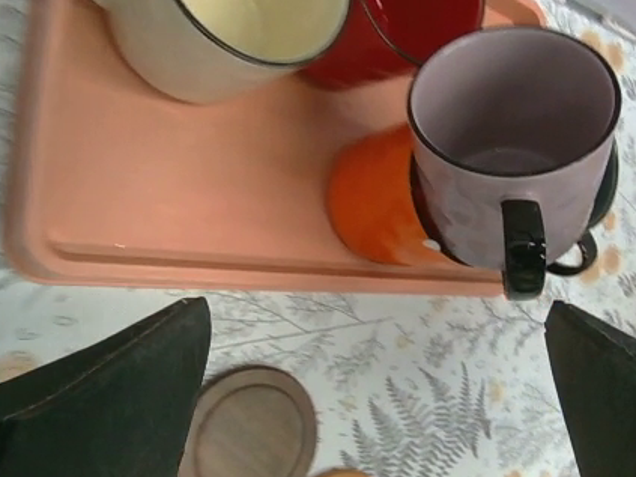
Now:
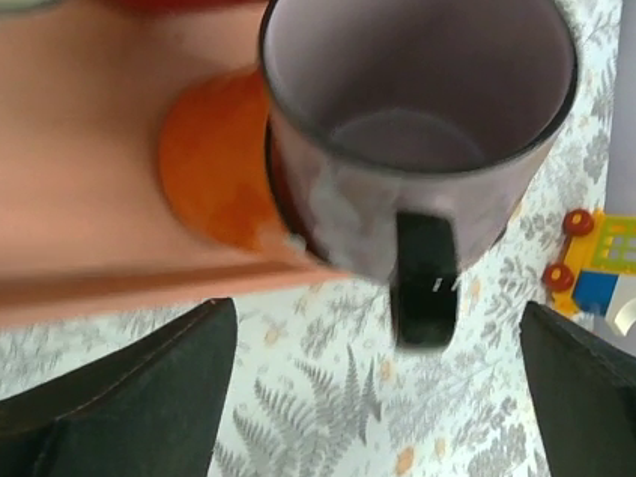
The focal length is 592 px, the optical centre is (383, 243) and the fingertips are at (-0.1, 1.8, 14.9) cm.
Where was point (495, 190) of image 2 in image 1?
[569, 186]
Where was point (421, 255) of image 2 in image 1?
[519, 227]
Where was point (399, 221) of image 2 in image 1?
[503, 209]
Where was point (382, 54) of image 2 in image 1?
[492, 105]
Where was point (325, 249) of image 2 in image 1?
[453, 245]
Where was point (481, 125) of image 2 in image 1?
[559, 152]
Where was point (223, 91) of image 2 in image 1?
[381, 139]
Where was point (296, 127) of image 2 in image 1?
[430, 149]
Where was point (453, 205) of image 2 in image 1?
[539, 197]
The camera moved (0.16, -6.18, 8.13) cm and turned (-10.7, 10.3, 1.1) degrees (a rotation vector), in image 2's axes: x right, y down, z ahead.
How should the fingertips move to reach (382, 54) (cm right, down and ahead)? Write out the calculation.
Same point in image 1: (492, 105)
Lens distortion: small
With the camera's turn undone = (492, 105) rotated by (10.7, -10.3, -1.1) degrees = (384, -16)
Shift in y = -16 − 54 = -70 px
Pixels from centre = -16 − 243 = -259 px
Depth = (focal length × move down − pixels from centre × move ahead) / shift = (592 × (-6.18) − (-259) × 8.13) / (-70) = (-3658.56 − (-2105.67)) / (-70) = -1552.89 / (-70) = 22.2 cm
Right of the camera = (x − centre x) × depth / focal length = (382 − 383) × 22.2 / 592 = 0.0 cm
Down from the camera = (y − centre y) × depth / focal length = (54 − 243) × 22.2 / 592 = -7.1 cm
From the fingertips = (right, down, depth) − fingertips = (0.0, -7.1, 22.2) − (-0.1, 1.8, 14.9) = (0.1, -8.9, 7.3) cm
Would the fingertips close on that exact spot? no
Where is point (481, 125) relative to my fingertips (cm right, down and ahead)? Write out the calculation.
Same point in image 1: (559, 152)
Lens distortion: small
With the camera's turn undone = (559, 152) rotated by (10.7, -10.3, -1.1) degrees = (450, 37)
Shift in y = 37 − 125 = -88 px
Pixels from centre = 37 − 243 = -206 px
Depth = (focal length × move down − pixels from centre × move ahead) / shift = (592 × (-6.18) − (-206) × 8.13) / (-88) = (-3658.56 − (-1674.78)) / (-88) = -1983.78 / (-88) = 22.5 cm
Right of the camera = (x − centre x) × depth / focal length = (481 − 383) × 22.5 / 592 = 3.7 cm
Down from the camera = (y − centre y) × depth / focal length = (125 − 243) × 22.5 / 592 = -4.5 cm
From the fingertips = (right, down, depth) − fingertips = (3.7, -4.5, 22.5) − (-0.1, 1.8, 14.9) = (3.8, -6.3, 7.6) cm
Would the fingertips close on that exact spot? no
